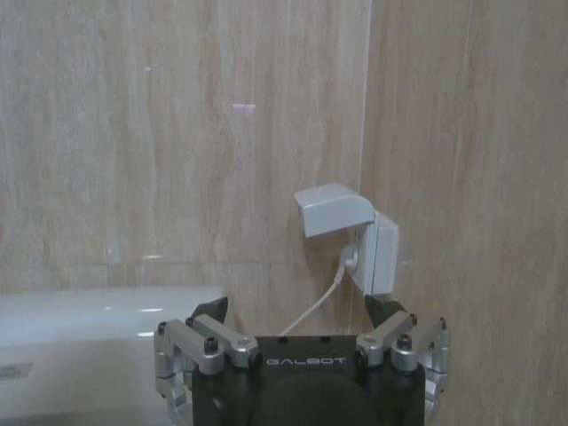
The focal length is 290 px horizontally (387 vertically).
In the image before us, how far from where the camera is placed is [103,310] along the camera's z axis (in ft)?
1.244

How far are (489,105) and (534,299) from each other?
0.476ft

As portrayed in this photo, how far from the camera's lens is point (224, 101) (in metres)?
0.504

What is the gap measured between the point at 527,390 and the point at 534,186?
13.5 centimetres

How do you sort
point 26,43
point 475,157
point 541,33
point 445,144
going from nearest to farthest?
point 541,33 → point 475,157 → point 445,144 → point 26,43

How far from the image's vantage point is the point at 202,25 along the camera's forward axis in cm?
47.8

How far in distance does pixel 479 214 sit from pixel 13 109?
66.9 centimetres

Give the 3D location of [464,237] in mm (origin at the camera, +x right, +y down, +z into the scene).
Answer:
(199, 16, 321)

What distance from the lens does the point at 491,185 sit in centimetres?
28.8

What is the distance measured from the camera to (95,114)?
47.6 centimetres

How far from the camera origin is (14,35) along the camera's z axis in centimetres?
44.2

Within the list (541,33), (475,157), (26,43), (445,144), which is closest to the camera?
(541,33)

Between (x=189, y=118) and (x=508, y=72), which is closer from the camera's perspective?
(x=508, y=72)

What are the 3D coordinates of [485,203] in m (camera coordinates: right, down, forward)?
(0.204, -0.011, 0.295)

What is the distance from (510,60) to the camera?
0.267m

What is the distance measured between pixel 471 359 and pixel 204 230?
43.6 centimetres

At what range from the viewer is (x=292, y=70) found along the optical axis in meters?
0.505

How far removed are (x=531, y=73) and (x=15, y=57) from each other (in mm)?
672

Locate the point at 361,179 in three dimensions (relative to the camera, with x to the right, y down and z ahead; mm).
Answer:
(147, -57, 568)

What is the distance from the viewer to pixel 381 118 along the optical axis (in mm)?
505

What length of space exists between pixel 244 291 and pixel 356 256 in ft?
0.752

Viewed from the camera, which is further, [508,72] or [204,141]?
[204,141]

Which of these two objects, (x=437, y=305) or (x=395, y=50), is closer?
(x=437, y=305)
